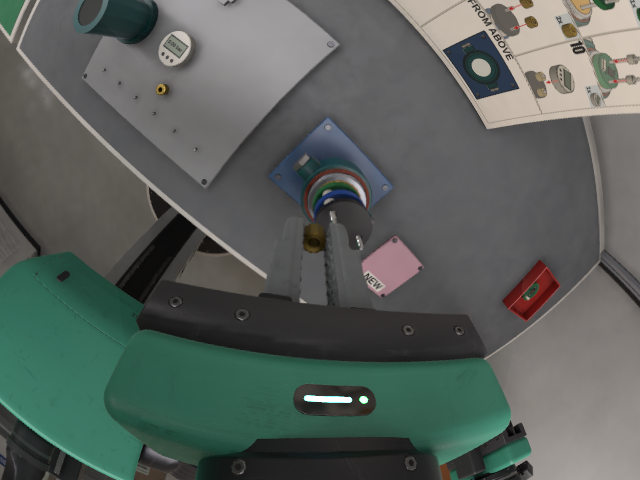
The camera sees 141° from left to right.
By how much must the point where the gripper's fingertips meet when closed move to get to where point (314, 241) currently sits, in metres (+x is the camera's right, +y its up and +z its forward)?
(0.000, -0.005, 0.000)

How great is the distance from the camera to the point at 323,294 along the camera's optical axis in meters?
0.447

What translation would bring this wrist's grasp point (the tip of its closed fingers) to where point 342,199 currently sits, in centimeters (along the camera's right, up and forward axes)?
(2.2, 2.9, 4.7)

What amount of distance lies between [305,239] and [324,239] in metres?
0.011

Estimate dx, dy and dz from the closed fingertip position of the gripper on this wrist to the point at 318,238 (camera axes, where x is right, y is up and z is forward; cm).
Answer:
(0.3, -0.3, -0.9)

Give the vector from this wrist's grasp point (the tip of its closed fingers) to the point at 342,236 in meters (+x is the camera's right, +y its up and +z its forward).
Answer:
(0.016, -0.002, -0.019)

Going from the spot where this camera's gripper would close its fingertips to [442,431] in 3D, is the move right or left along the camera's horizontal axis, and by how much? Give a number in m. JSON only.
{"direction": "right", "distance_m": 0.033}

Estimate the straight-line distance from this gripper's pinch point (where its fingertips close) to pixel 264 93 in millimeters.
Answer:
215

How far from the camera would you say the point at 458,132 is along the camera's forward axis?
1.007ft

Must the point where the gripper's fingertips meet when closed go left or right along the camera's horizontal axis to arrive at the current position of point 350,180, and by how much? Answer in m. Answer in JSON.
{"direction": "right", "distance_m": 0.034}

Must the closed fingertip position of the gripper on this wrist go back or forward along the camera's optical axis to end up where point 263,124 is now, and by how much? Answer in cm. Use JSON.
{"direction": "forward", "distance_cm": 13.8}

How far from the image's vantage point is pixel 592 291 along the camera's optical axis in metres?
0.497

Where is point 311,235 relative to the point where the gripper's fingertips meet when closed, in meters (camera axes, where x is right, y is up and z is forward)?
(-0.001, -0.001, -0.010)

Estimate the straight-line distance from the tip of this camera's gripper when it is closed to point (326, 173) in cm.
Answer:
11.2

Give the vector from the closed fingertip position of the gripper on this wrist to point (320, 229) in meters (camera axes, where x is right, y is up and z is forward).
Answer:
(0.004, 0.002, -0.005)

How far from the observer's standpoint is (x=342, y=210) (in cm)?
21.1

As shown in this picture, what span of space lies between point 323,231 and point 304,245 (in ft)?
0.047

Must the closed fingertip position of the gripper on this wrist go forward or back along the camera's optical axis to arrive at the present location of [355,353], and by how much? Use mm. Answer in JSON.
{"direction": "back", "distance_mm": 100}

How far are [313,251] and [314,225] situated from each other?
0.016m

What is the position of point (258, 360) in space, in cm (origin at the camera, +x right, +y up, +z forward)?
(-1.5, -2.9, 5.7)
